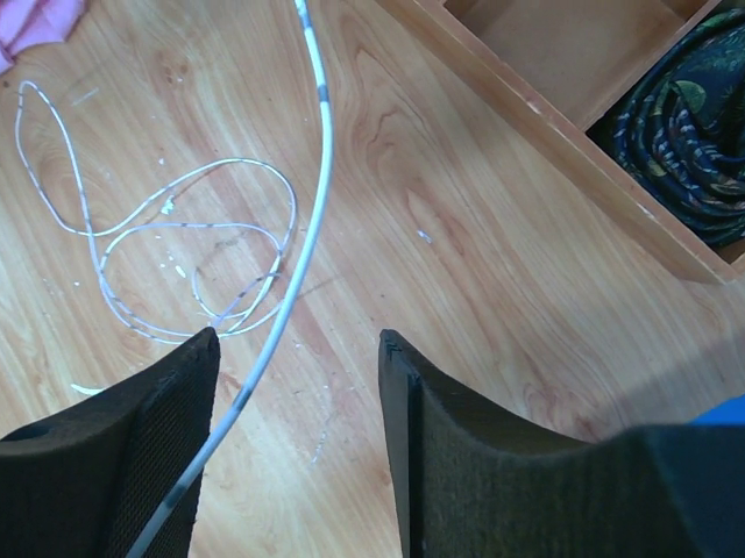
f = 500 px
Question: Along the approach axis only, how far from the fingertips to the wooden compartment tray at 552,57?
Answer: 0.170 m

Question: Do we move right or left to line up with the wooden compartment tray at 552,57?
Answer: Right

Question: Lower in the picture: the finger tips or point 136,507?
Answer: Point 136,507

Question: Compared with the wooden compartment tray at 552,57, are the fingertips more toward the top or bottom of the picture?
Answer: Bottom

